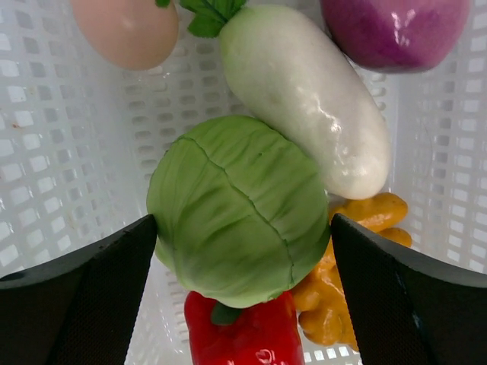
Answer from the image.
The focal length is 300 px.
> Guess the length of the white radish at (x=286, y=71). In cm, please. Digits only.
10.9
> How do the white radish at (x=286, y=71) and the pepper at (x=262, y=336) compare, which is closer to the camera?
white radish
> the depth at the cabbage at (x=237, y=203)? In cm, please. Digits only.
11.8
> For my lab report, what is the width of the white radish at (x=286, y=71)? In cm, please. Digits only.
4.3
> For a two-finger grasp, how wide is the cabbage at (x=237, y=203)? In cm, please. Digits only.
8.4
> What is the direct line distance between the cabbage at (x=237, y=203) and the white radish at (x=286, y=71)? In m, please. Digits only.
0.057
